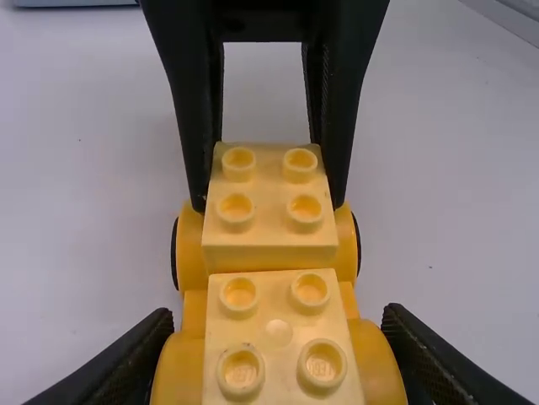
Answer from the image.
Seen from the wrist camera, the fenders seen at <178, 376> is offset from the fingertips by two centimetres to the left.
To line the gripper up with the end pale block seen at <268, 185>, it should move zero centimetres to the left and four centimetres up.
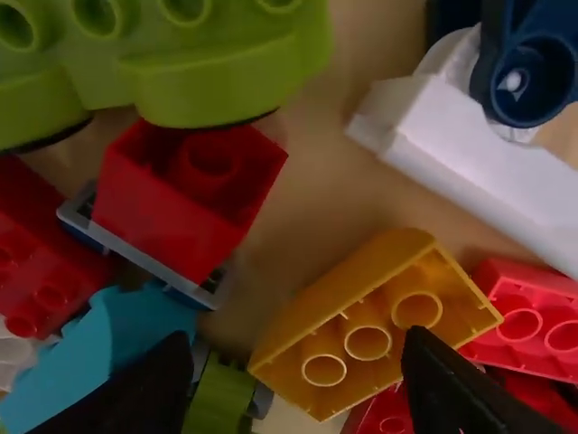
Seen from the wrist camera, the yellow-orange brick seen at <365, 325> is offset from the fingertips by two centimetres to the right.
To line the gripper up with the red sloped brick seen at <184, 203>, it should move two centimetres to the left and four centimetres up.
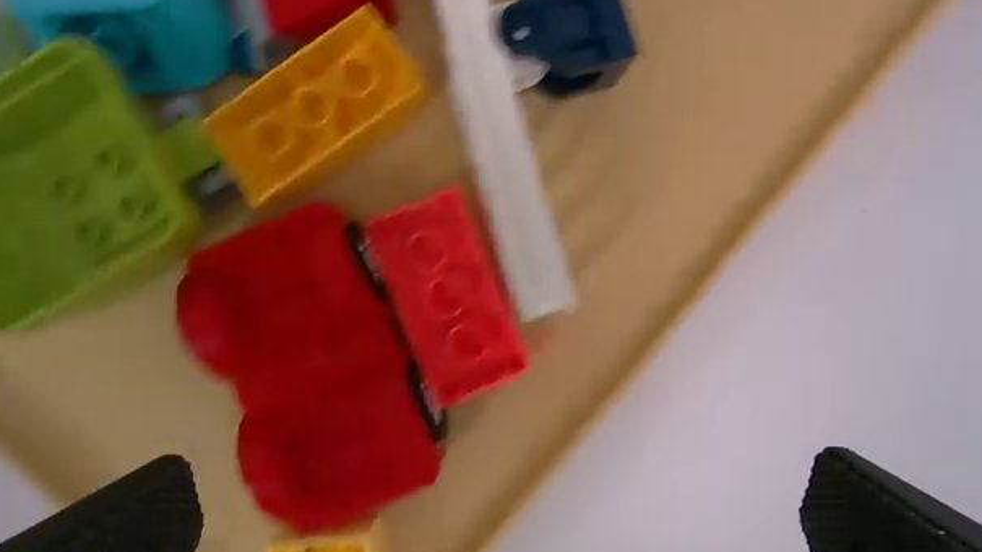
Seen from the wrist camera, the orange brick seen at <318, 106> is offset from the fingertips by six centimetres to the left.
To line the gripper up with the tray seen at <684, 172>, it should move six centimetres to the right and one centimetre up.
